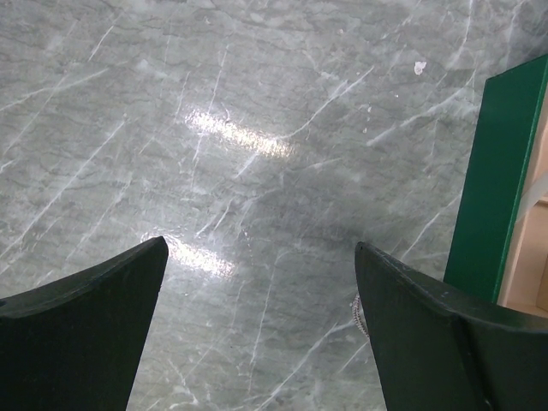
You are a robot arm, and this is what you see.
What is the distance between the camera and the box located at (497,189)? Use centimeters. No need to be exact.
22 centimeters
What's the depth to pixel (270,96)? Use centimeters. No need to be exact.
25 centimeters
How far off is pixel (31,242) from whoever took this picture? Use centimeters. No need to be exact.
26 centimeters
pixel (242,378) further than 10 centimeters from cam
yes
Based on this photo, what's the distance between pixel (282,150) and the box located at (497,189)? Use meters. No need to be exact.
0.15 meters
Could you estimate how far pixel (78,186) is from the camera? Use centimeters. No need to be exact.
26 centimeters
